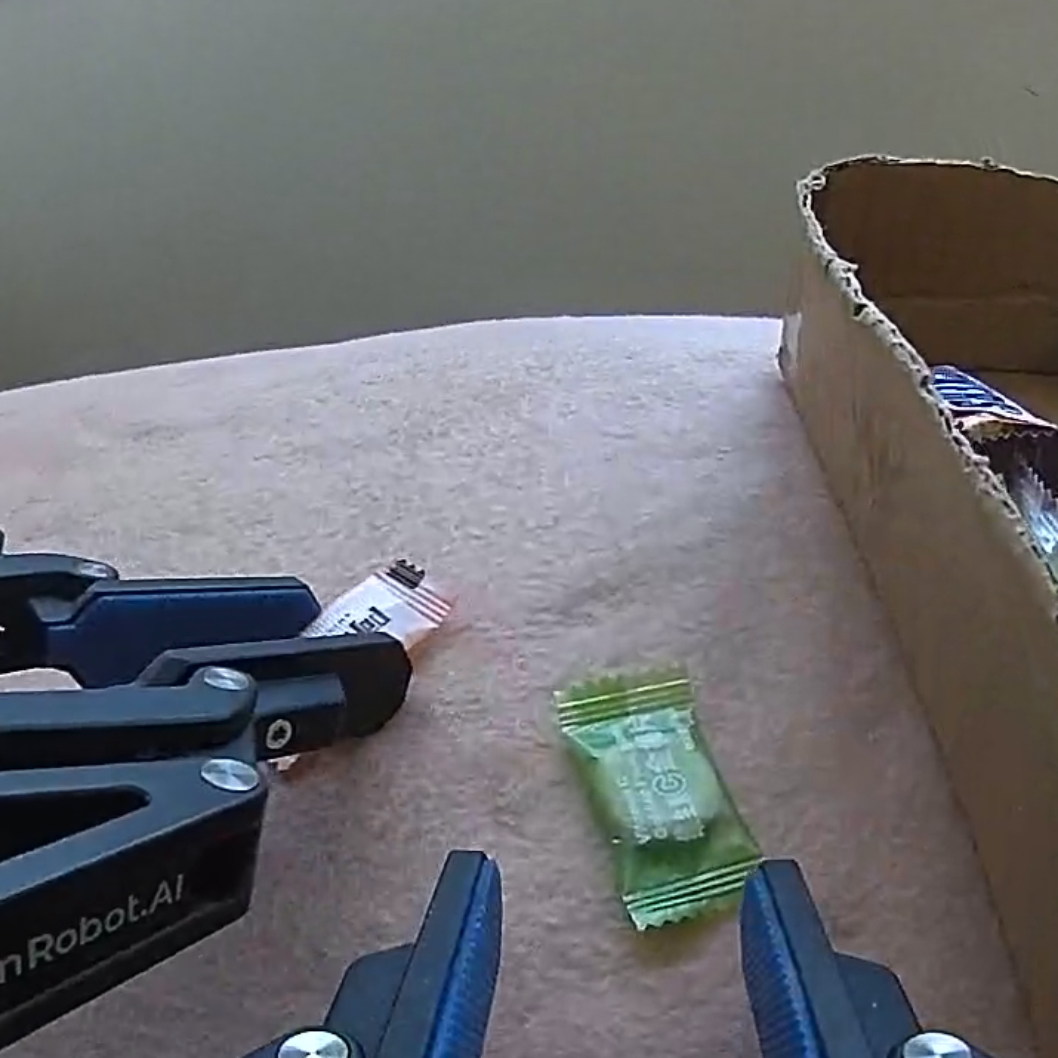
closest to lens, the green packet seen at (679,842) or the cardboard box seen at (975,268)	The green packet.
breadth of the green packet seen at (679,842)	23 mm.
